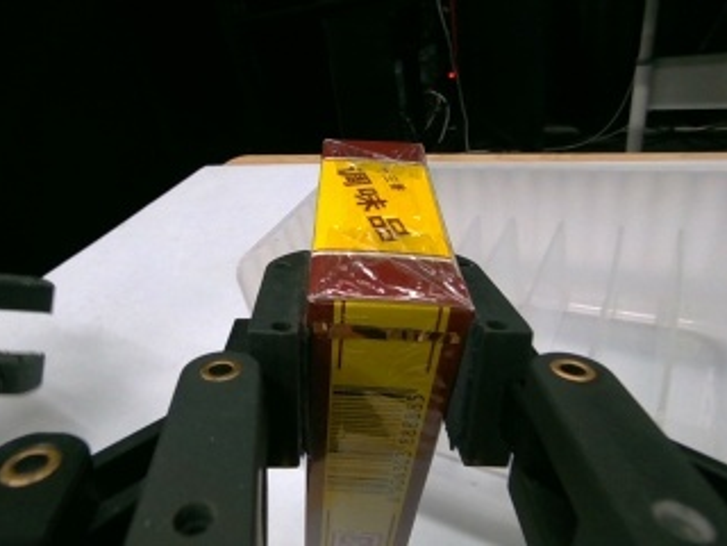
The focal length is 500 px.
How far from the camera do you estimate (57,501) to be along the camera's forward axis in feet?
0.161

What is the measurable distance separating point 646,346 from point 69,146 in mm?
1113

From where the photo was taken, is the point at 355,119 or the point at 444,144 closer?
the point at 355,119

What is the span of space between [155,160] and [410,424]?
4.135ft

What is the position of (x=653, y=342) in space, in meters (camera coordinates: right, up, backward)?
(0.153, -0.037, -0.274)

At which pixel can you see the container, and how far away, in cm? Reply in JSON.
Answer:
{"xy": [637, 262], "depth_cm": 27.1}

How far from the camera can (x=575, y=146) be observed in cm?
196.8

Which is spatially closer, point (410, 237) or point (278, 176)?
point (410, 237)

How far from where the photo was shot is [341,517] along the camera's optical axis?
0.368 ft

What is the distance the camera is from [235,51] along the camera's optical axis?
4.457 ft

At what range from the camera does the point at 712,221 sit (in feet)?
0.817

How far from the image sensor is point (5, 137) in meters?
0.903

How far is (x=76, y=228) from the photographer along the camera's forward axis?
3.418 feet

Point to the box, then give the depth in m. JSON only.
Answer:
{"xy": [378, 217], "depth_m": 0.095}

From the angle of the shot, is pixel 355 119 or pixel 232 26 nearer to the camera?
pixel 232 26

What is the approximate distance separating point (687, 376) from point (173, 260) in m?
0.412

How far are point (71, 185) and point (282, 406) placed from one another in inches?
45.23

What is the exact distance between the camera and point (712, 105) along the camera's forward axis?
59.65 inches

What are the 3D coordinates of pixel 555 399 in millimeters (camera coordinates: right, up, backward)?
(25, -16, -67)
